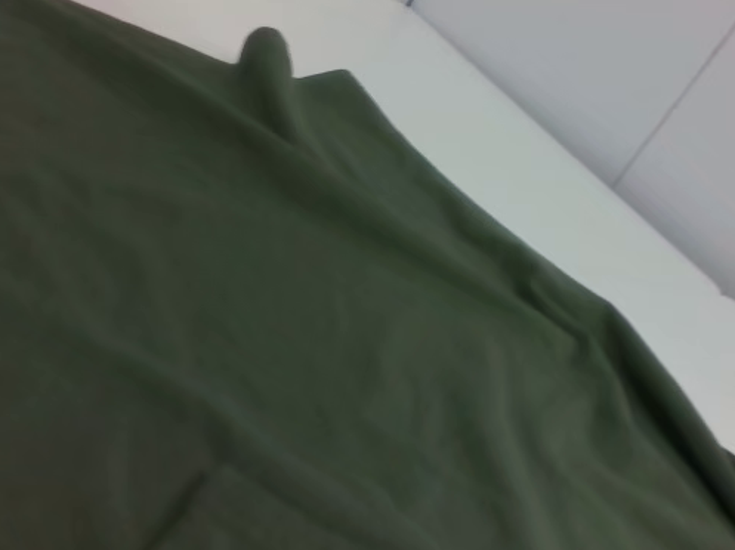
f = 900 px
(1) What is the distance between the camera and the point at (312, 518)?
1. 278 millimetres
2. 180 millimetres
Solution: 1.
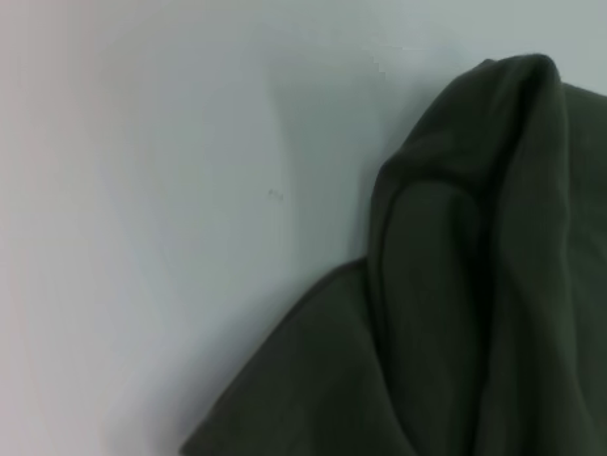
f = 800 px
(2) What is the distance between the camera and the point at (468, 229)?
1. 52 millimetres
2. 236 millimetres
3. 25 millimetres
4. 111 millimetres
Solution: 2.
